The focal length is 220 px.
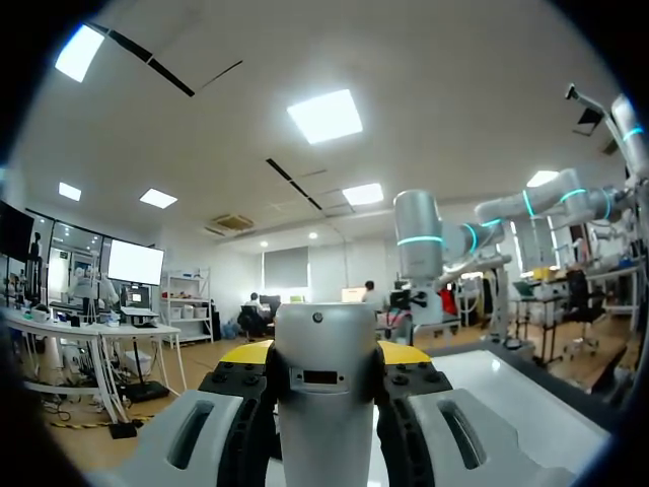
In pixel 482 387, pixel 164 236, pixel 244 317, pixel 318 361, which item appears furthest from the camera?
pixel 244 317

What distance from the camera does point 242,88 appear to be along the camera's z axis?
133.5 cm

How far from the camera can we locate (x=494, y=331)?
171.2 centimetres

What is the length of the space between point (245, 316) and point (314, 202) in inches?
129.98

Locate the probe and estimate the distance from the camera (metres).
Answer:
(327, 397), 0.074 metres

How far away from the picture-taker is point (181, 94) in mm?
1169

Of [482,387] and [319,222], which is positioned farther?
[319,222]

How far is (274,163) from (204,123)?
107.3 cm

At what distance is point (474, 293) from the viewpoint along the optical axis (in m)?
3.55

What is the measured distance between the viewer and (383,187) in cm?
329.2

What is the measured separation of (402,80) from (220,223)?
4.18 metres

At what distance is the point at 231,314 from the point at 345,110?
5219mm

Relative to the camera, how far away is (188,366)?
224.5cm

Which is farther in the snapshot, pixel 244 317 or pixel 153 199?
pixel 244 317

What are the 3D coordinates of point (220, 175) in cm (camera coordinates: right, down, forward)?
(-149.4, -104.4, 254.2)

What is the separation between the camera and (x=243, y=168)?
8.250 ft

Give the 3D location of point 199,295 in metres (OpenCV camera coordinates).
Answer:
(-3.100, 1.061, 4.360)

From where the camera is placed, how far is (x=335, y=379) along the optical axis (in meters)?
0.08
